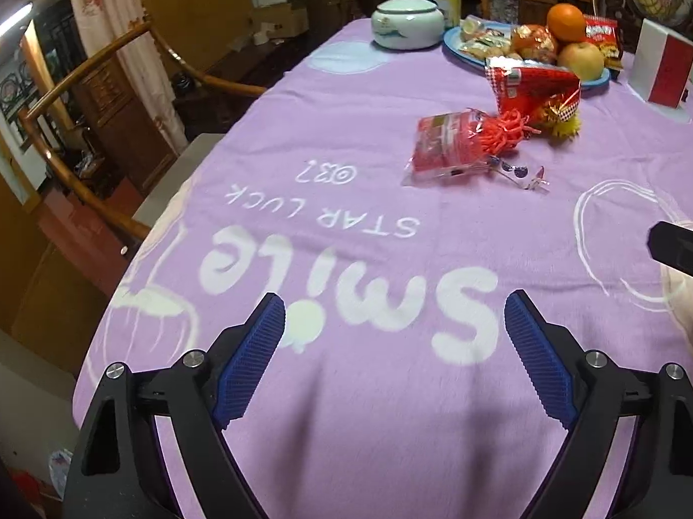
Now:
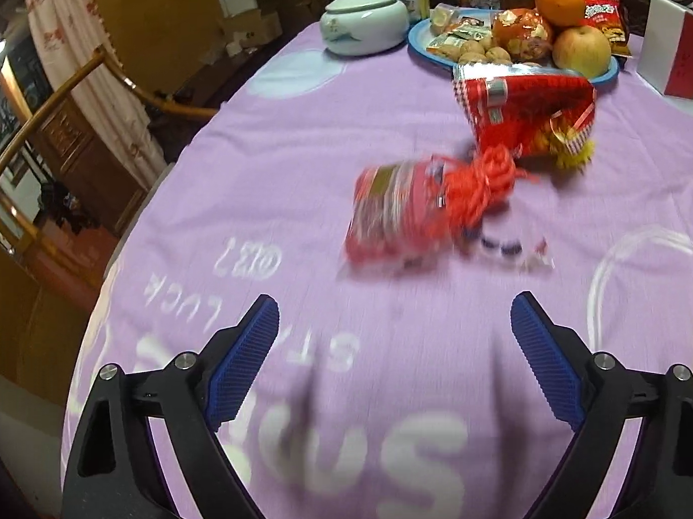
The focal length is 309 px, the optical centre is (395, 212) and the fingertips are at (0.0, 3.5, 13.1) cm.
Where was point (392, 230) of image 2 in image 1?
[447, 147]
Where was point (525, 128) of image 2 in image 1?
[531, 103]
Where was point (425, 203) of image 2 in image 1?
[469, 133]
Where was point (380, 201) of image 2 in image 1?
[438, 130]
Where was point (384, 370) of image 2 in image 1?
[436, 240]
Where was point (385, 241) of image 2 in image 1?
[442, 154]
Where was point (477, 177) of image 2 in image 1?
[499, 125]
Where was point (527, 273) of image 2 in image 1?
[531, 190]
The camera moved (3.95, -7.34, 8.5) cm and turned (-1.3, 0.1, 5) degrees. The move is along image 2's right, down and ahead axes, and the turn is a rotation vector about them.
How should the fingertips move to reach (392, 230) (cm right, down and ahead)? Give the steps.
Match in image 1: (447, 147)
Lens distortion: small
With the camera's turn undone = (447, 147) rotated by (1.3, -0.1, -5) degrees = (441, 135)
Parallax in y = 135 - 230 = -95 px
Pixels from centre = 135 - 212 = -77 px
Depth = (focal length · move down - pixels from centre · move ahead) / parallax = (309 · (-7.34) - (-77) · 8.5) / (-95) = (-2268.06 - (-654.5)) / (-95) = -1613.56 / (-95) = 17.0 cm
Right of the camera = (x - centre x) · depth / focal length = (392 - 395) · 17.0 / 309 = -0.2 cm
Down from the camera = (y - centre y) · depth / focal length = (230 - 212) · 17.0 / 309 = 1.0 cm
From the fingertips = (right, down, depth) - fingertips = (-0.2, 1.0, 17.0) - (0.0, 3.5, 13.1) = (-0.2, -2.5, 3.9) cm
Would closing now pinch that exact spot? no
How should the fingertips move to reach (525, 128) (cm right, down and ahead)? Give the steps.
Match in image 1: (531, 103)
Lens distortion: too large to triangulate
Depth by eye ≈ 20.6 cm
Right of the camera ≈ 9.6 cm
Down from the camera ≈ -6.1 cm
From the fingertips = (right, down, depth) - fingertips = (9.6, -6.1, 20.6) - (0.0, 3.5, 13.1) = (9.6, -9.6, 7.5) cm
Would closing now pinch that exact spot? no
